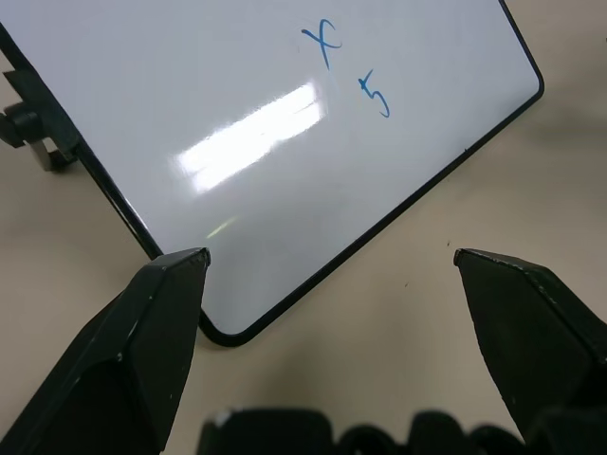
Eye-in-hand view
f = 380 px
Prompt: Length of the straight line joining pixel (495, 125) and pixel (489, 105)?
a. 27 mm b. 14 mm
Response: b.

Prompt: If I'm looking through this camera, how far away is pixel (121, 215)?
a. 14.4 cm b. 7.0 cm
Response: a.

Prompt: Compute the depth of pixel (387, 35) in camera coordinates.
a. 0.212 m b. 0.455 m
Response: a.

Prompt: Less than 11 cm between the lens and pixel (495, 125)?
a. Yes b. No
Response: b.

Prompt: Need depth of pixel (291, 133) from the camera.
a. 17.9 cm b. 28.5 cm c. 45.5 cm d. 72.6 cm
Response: a.

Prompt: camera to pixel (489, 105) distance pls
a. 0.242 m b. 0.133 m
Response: a.

